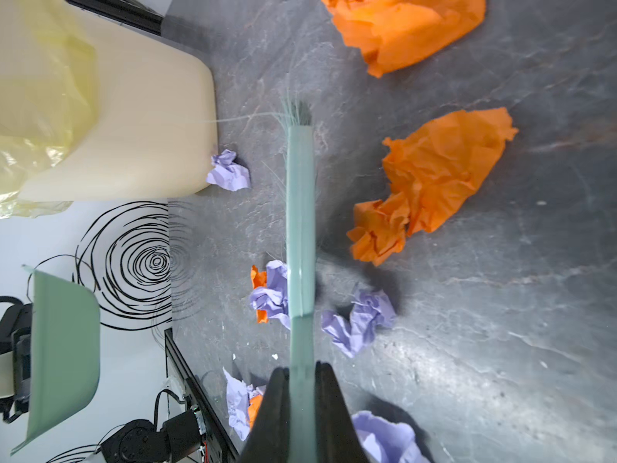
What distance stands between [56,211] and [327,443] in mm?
491

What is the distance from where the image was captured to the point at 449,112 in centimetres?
13.9

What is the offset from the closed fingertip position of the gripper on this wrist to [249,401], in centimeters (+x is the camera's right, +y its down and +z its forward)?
(-7.3, 15.7, 24.1)

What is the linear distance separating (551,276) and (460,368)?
0.063 meters

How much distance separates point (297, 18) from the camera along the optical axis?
0.223 metres

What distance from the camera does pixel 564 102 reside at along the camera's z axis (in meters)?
0.107

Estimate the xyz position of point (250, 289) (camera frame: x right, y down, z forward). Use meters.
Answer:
(-0.073, 0.067, 0.321)

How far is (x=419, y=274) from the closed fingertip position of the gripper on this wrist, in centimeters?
9.7

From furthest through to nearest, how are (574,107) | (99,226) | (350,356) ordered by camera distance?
(99,226), (350,356), (574,107)

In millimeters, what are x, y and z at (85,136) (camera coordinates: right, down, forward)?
(-231, -93, 260)

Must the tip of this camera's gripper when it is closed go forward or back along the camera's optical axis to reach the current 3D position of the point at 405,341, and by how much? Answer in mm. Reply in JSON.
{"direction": "forward", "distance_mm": 72}

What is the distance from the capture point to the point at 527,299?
12.0 centimetres

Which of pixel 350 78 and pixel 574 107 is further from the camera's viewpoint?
pixel 350 78

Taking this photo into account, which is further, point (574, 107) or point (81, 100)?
point (81, 100)

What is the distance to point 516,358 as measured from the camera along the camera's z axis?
12.4cm

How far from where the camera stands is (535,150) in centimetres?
11.5

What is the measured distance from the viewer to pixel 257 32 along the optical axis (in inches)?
10.72

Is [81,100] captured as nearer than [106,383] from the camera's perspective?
Yes

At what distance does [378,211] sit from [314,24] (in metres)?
0.160

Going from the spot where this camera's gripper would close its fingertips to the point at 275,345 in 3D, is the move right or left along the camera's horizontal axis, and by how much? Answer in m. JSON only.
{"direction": "left", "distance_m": 0.032}

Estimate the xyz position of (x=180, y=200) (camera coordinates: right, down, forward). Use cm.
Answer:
(-26.8, -6.0, 53.4)

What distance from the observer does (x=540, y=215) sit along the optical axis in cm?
11.5

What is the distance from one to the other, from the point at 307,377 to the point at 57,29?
1.182 feet

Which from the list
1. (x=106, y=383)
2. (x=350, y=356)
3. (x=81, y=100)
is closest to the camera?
(x=350, y=356)

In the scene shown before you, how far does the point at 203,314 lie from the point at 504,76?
486 mm

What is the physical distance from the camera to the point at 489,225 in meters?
0.129

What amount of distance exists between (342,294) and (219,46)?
34.5 centimetres
